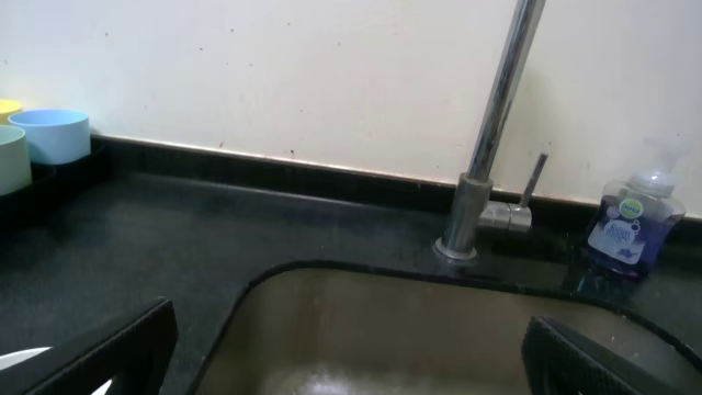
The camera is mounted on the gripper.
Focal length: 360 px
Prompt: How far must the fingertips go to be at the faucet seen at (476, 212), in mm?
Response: Around 266 mm.

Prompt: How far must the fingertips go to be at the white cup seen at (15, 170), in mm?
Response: Around 415 mm.

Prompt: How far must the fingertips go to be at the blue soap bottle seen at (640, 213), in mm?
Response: Around 372 mm.

